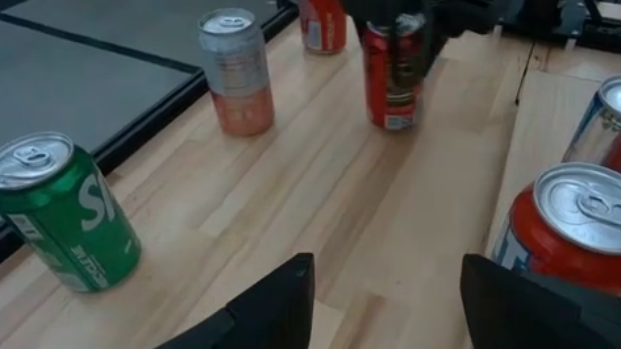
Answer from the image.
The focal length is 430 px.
The orange-red can near <392, 84> appears at a camera distance of 436 mm.
The orange can near <579, 236> appears at a camera distance of 181 mm.
The green can near <50, 196> appears at a camera distance of 272 mm.
Measured end to end, the green can near <50, 196> is approximately 127 mm.
The breadth of the green can near <50, 196> is about 66 mm.
